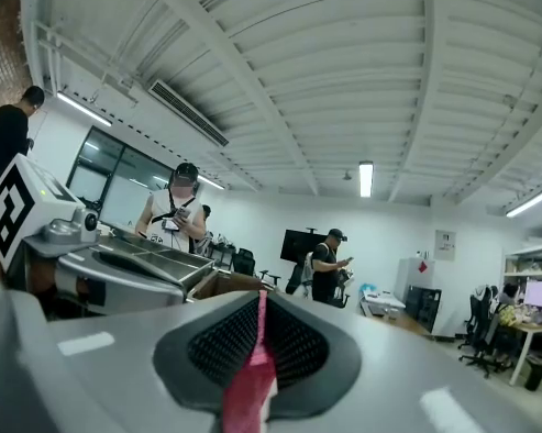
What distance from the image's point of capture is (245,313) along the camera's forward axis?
0.302ft

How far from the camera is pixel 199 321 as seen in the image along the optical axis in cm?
6.5

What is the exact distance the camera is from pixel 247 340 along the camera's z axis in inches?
3.65

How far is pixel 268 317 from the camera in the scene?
106 millimetres

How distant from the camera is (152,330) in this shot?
0.05 metres

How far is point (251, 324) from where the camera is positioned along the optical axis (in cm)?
9.7

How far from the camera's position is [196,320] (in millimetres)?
65
